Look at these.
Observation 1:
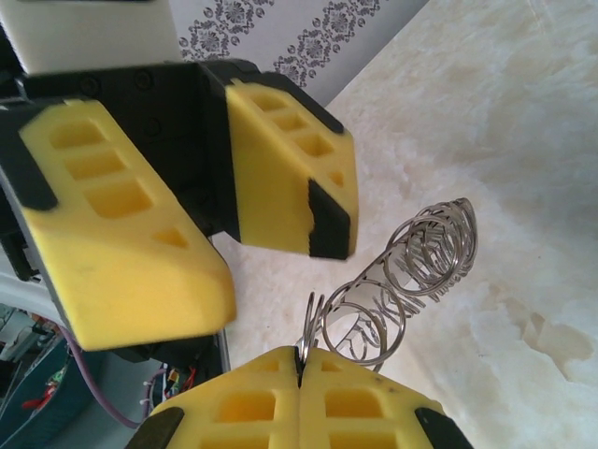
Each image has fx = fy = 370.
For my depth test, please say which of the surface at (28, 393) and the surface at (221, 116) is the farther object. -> That would be the surface at (28, 393).
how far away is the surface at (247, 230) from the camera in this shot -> Somewhere near 13.8 cm.
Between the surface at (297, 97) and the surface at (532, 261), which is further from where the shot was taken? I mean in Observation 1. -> Farther: the surface at (532, 261)
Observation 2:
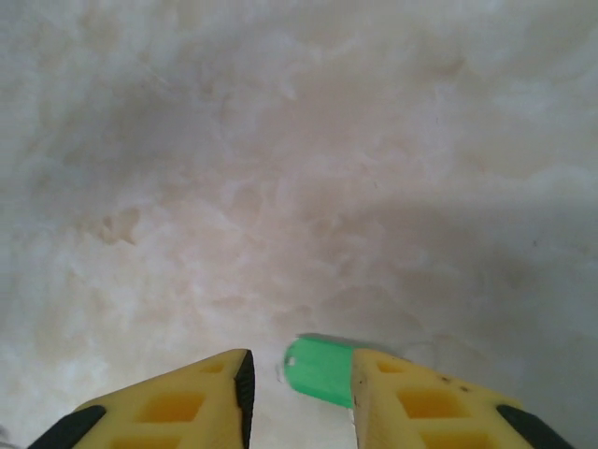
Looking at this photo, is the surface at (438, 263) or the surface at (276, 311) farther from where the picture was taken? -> The surface at (276, 311), it's more distant.
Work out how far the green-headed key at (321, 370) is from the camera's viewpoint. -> Roughly 15.0 cm.
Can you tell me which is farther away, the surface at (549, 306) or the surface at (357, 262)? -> The farther one is the surface at (357, 262).
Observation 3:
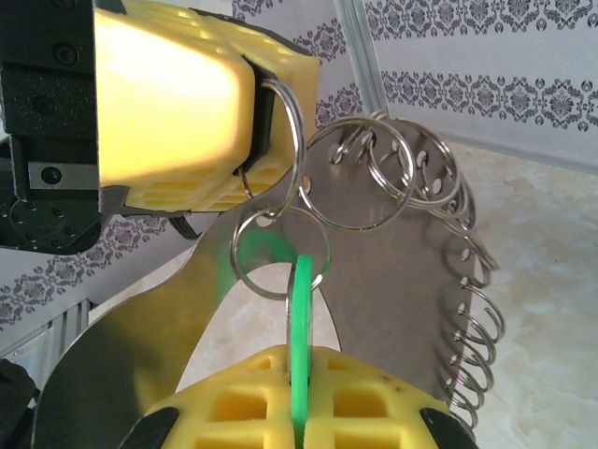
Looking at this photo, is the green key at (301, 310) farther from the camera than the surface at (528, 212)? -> no
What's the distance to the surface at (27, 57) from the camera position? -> The depth is 10.6 cm.
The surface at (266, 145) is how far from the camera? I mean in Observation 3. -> Approximately 6.6 cm.
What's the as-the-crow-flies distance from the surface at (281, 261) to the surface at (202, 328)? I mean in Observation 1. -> My estimate is 41.3 cm.
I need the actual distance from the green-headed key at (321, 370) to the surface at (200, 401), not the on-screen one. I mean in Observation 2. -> roughly 9.0 cm
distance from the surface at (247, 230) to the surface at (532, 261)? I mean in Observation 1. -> Roughly 23.2 cm.
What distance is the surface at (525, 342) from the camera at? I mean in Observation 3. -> The surface at (525, 342) sits about 34.3 cm away.
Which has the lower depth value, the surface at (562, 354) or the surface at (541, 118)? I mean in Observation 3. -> The surface at (562, 354).
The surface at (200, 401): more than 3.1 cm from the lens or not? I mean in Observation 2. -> yes
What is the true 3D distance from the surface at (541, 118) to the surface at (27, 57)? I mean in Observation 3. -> Looks like 62.0 cm.
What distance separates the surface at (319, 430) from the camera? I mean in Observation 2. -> Looks like 14.5 cm.
